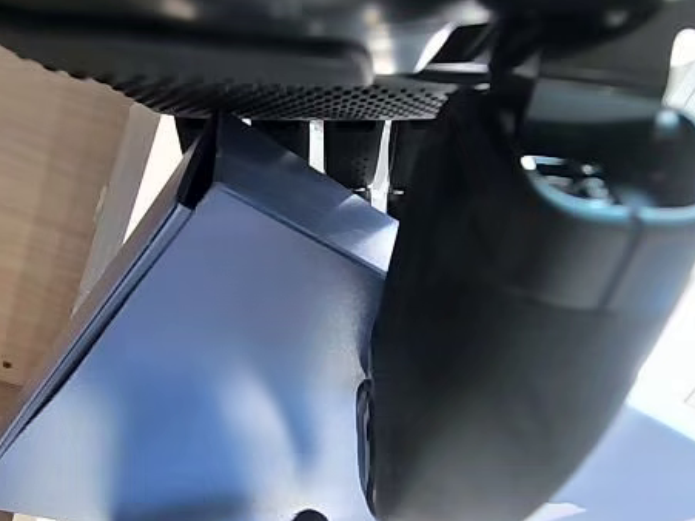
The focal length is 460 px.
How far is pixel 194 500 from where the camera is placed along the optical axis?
0.145 meters

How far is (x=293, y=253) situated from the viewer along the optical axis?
0.276 ft

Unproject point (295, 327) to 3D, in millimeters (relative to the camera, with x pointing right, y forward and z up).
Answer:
(-11, 95, -14)

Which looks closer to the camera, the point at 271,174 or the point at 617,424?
the point at 271,174

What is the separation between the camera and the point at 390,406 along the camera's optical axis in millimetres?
66

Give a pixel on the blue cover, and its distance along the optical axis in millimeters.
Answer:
[179,386], 105 millimeters

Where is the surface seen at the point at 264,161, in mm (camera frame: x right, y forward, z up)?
(-16, 89, 20)

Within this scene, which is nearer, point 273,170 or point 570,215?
point 570,215

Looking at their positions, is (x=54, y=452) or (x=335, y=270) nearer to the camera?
(x=335, y=270)

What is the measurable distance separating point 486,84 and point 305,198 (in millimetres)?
39

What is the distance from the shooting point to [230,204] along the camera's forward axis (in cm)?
7.6

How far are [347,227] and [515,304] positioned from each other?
49 mm

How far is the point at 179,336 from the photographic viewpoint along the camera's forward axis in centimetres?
9.4

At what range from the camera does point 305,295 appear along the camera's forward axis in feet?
0.298

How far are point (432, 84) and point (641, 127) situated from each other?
27mm

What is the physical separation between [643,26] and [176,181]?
0.234 ft

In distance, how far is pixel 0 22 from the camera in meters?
0.052

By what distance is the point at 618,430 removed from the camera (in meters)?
0.151
